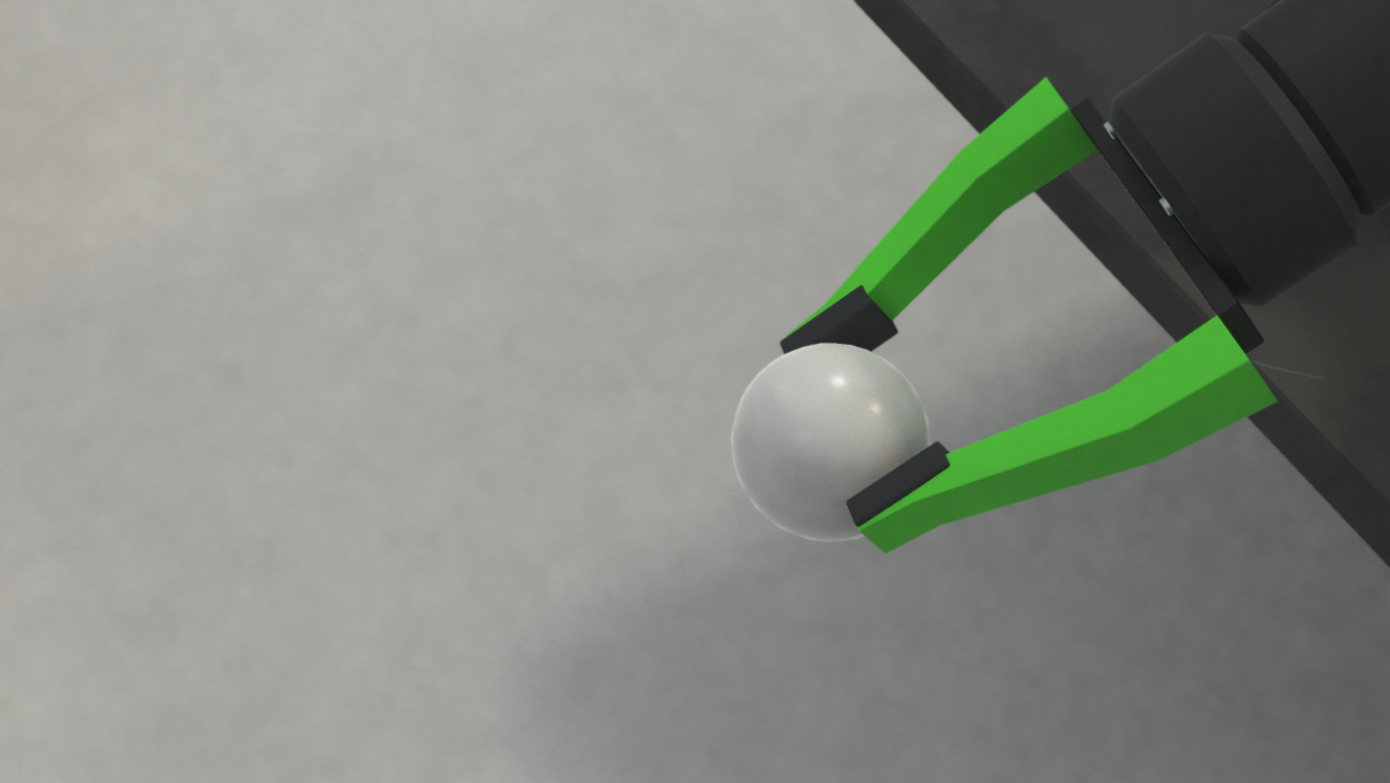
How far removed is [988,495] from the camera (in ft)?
1.383

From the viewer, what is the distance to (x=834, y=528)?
17.62 inches

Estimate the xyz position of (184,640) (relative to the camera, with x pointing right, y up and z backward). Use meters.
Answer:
(-0.408, -0.198, -1.288)

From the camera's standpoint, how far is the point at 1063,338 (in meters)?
1.423

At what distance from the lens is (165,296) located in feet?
4.831

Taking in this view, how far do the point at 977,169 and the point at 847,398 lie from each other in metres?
0.085

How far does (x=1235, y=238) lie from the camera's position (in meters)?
0.400

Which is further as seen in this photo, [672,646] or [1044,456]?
[672,646]

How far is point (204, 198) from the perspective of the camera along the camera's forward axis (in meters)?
1.534

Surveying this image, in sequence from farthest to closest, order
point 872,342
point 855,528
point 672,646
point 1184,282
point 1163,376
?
point 672,646 > point 1184,282 > point 872,342 > point 855,528 > point 1163,376

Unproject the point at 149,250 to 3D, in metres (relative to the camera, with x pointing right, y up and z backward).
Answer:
(-0.507, 0.131, -1.501)

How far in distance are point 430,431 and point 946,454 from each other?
3.299ft

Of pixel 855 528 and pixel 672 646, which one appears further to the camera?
pixel 672 646

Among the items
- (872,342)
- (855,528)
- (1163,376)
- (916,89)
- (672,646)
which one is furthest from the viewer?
(916,89)

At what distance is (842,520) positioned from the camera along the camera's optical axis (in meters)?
0.444

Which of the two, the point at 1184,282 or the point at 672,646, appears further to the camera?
the point at 672,646

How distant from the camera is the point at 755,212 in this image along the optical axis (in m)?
1.508

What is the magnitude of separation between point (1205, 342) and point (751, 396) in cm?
12.5

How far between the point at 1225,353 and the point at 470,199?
119.9 centimetres

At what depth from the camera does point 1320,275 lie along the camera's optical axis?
2.207 ft

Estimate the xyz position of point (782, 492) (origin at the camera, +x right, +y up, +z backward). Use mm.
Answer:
(24, -28, -443)

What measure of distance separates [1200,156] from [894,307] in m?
0.111

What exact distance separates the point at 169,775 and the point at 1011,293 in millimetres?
814
